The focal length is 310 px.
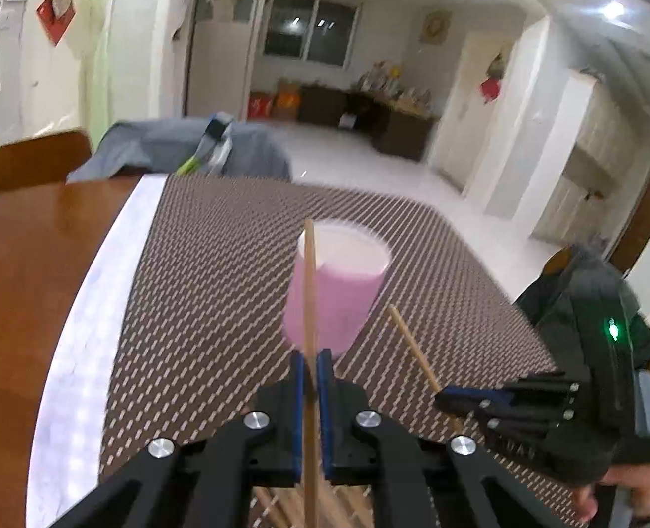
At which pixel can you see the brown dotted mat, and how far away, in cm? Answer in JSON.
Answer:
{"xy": [215, 273], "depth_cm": 36.9}

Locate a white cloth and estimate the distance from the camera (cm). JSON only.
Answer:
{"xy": [75, 372], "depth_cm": 21.0}

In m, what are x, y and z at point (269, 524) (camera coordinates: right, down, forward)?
(-0.039, 0.195, 0.165)

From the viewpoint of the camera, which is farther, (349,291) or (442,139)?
(442,139)

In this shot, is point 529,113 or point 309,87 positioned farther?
point 309,87

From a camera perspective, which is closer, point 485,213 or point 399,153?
point 485,213

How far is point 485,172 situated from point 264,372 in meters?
3.311

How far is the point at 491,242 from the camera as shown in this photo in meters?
2.478

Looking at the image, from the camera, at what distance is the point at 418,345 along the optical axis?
0.352 m

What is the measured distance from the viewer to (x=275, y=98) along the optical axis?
150.34 inches

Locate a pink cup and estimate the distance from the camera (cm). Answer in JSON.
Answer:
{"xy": [335, 288], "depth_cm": 26.2}

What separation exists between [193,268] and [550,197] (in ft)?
12.013

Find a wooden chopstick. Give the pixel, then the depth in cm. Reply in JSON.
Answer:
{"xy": [309, 298], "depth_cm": 14.5}

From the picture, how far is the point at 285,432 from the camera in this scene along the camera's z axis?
7.7 cm

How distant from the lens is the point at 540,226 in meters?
2.966

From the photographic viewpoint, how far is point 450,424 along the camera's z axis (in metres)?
0.269

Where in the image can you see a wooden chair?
(36, 159)

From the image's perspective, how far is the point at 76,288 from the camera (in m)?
0.287

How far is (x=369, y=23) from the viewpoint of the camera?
3478 mm

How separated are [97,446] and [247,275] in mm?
269

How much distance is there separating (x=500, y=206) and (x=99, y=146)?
11.376ft

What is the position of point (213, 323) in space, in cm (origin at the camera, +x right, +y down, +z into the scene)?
(-11.9, 6.3, 30.8)
